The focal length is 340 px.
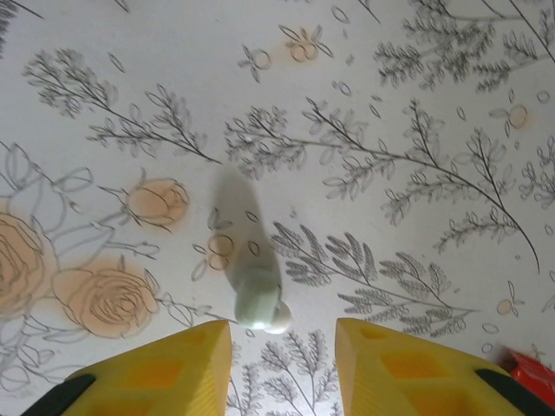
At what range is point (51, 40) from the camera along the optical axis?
0.311 ft

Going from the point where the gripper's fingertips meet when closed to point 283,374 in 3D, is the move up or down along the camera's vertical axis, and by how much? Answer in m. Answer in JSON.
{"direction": "down", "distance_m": 0.034}

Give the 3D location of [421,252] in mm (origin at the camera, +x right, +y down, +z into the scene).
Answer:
(60, 19, 143)

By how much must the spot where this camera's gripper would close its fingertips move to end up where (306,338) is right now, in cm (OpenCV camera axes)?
(1.0, 1.8, 4.6)

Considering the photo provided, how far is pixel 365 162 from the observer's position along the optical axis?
127 mm

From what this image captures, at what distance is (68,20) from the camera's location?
9.5cm

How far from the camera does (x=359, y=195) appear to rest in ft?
0.425

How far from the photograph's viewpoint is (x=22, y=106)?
0.097 meters

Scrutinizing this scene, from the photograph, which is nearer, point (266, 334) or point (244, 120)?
point (244, 120)

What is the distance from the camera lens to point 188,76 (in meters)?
0.106

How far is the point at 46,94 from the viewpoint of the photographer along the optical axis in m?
0.098

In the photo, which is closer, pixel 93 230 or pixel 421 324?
pixel 93 230

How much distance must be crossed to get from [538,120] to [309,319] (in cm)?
12.8

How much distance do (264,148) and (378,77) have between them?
0.048 metres

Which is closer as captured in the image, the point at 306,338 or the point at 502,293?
the point at 306,338

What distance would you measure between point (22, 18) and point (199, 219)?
75 mm

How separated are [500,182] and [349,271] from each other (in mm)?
77

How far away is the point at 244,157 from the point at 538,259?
14.9cm

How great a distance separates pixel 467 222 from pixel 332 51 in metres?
0.092

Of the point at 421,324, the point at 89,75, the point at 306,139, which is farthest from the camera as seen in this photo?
the point at 421,324

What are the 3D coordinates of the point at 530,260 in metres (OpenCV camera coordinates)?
(0.119, 0.025, 0.159)

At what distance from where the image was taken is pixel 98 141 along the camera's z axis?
4.09 inches

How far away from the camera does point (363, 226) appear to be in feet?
0.437

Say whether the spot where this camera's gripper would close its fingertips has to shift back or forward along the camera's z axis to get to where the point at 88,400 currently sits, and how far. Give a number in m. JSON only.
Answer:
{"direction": "back", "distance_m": 0.037}

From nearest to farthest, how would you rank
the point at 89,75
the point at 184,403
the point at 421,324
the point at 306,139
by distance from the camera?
the point at 184,403
the point at 89,75
the point at 306,139
the point at 421,324

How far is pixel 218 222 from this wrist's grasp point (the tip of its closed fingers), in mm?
46

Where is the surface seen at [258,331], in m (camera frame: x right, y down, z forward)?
(-0.008, 0.049, 0.133)
